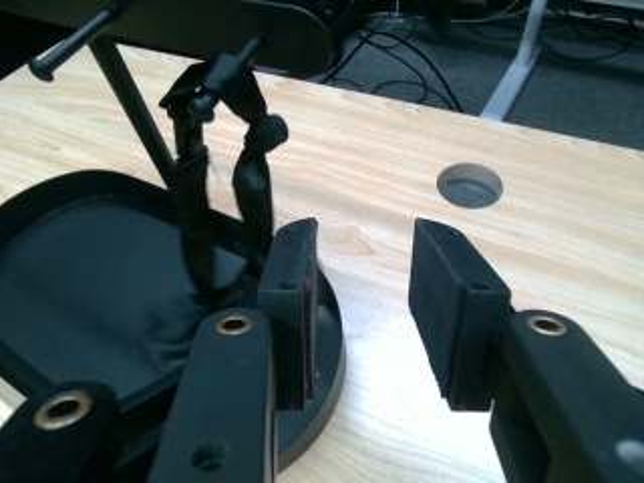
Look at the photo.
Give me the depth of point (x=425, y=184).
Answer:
About 1.1 feet.
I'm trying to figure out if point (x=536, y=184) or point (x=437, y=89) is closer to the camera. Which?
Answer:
Point (x=536, y=184).
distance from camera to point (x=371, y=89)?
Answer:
About 5.0 feet.
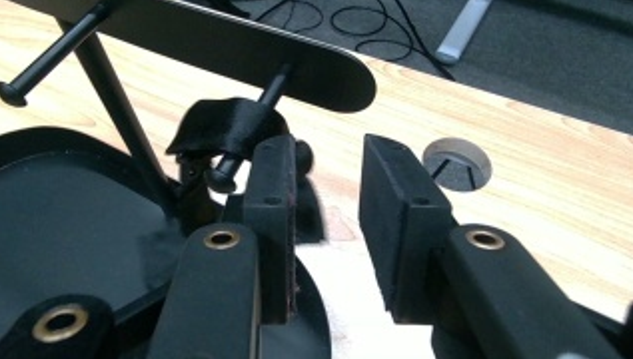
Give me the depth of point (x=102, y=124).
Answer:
About 1.1 feet.
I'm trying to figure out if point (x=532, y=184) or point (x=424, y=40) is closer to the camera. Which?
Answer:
Point (x=532, y=184).
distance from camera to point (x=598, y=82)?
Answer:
About 4.3 feet.
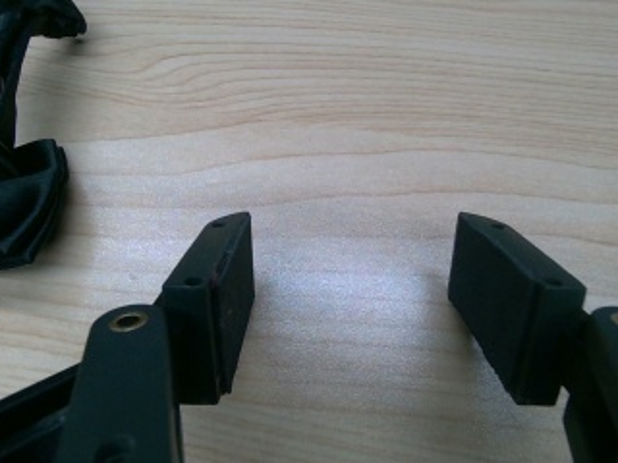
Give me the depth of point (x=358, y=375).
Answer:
About 0.3 feet.
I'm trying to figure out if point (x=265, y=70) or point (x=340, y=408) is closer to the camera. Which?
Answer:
Point (x=340, y=408).
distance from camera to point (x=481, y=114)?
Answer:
About 0.5 feet.
